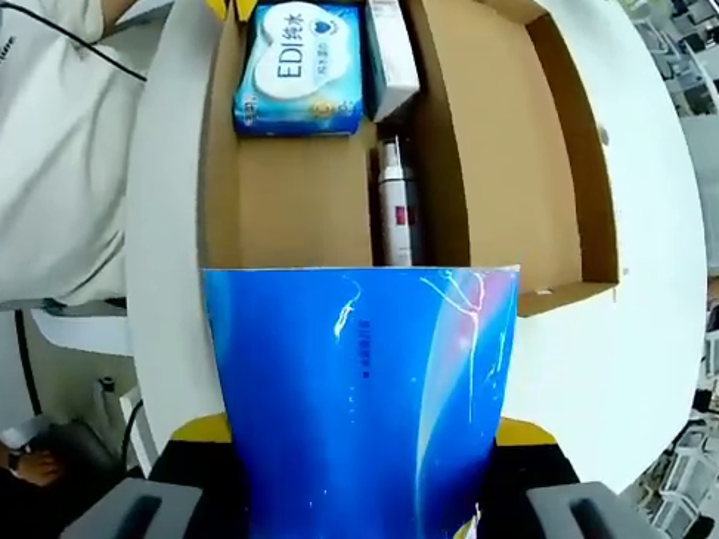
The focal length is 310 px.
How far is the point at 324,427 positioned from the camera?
0.240 ft

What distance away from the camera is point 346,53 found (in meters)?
0.202

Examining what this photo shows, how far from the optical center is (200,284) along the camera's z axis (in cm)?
23.8

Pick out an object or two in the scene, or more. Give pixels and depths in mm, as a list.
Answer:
- blue soft pack (365,434): 72 mm
- shoe box (505,95): 206 mm

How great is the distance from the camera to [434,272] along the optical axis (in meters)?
0.083

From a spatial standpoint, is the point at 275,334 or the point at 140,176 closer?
the point at 275,334

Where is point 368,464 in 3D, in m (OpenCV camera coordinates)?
(0.003, 0.051, 0.071)

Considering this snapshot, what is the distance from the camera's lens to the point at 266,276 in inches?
3.26

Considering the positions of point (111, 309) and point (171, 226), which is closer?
point (171, 226)

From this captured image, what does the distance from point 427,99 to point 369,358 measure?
20.5 centimetres

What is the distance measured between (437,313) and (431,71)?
7.86 inches

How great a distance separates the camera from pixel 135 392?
263 millimetres

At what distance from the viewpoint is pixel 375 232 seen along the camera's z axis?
10.28 inches

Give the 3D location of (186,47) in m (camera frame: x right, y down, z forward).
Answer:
(-0.187, -0.245, 0.236)

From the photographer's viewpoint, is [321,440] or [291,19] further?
[291,19]

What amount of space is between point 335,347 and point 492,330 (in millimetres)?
44

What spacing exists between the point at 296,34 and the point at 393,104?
3.95 inches

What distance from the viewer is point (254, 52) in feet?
0.640
